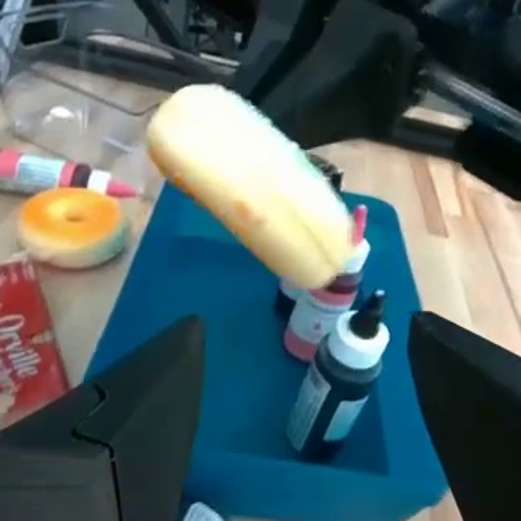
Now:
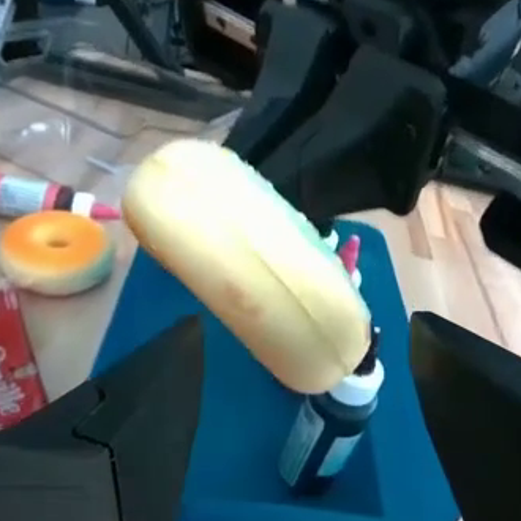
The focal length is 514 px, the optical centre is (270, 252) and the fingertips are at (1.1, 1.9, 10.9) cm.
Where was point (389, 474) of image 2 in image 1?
[394, 437]
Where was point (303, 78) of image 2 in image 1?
[295, 21]
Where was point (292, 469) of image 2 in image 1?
[300, 432]
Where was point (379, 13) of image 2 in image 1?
out of view
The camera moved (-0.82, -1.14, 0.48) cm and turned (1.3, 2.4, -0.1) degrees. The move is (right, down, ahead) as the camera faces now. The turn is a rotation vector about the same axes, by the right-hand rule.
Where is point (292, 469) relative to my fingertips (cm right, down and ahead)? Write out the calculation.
Match in image 1: (300, 432)
Lens distortion: small
Corrected for the turn = (300, 432) rotated by (-1.3, -2.4, 0.1) degrees = (278, 445)
Disparity in y = 445 - 469 = -24 px
Pixels from centre = 445 - 252 = 193 px
Depth = (focal length * move down - pixels from centre * move ahead) / disparity = (514 * (-1.14) - 193 * 0.48) / (-24) = (-585.96 - 92.64) / (-24) = -678.6 / (-24) = 28.3 cm
Right of the camera: about 1.2 cm
Down from the camera: about 12.1 cm
From the fingertips = (right, down, depth) - fingertips = (1.2, 12.1, 28.3) - (1.1, 1.9, 10.9) = (0.1, 10.2, 17.4) cm
Between the fingers? no
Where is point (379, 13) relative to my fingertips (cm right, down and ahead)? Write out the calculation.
Match in image 1: out of view, so can't triangulate
Depth by eye: about 15.5 cm
Right of the camera = (x - centre x) * depth / focal length = (379 - 270) * 15.5 / 514 = 3.3 cm
Down from the camera = (y - centre y) * depth / focal length = (13 - 252) * 15.5 / 514 = -7.2 cm
From the fingertips = (right, down, depth) - fingertips = (3.3, -7.2, 15.5) - (1.1, 1.9, 10.9) = (2.2, -9.1, 4.6) cm
Between the fingers? no
